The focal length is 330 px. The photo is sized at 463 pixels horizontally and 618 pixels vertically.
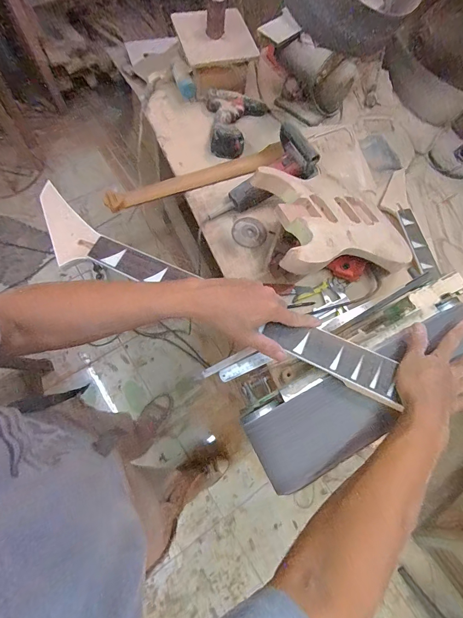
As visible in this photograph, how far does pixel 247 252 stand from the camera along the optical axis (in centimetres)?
82.3

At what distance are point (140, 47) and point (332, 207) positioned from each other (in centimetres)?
133.6

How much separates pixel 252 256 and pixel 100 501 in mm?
611

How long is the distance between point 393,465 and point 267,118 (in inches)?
37.51

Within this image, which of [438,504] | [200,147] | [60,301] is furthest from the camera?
[438,504]

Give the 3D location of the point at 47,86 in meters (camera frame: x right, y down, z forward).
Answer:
(-0.969, -1.171, 1.722)

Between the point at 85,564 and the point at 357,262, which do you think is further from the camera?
the point at 357,262

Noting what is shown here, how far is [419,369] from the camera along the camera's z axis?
0.43 m

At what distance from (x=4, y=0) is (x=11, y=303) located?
174.2 centimetres

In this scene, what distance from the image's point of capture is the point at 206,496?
1254 mm

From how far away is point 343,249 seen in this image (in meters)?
0.64

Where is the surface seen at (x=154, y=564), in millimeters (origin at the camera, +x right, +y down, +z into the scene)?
(-152, 501, 640)

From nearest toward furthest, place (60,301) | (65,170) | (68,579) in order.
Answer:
1. (68,579)
2. (60,301)
3. (65,170)

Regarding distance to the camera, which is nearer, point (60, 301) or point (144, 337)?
point (60, 301)

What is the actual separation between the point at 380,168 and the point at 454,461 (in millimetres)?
1331

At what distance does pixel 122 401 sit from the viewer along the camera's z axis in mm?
1349

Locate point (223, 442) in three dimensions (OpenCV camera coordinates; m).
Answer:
(-0.032, 0.542, 1.322)

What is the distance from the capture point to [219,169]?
0.90 metres

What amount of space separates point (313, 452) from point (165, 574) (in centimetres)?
108.9

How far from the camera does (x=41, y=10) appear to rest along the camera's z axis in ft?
4.75

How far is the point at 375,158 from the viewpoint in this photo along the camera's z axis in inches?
37.91

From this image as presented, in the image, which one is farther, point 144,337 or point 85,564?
point 144,337

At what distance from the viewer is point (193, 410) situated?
1360mm
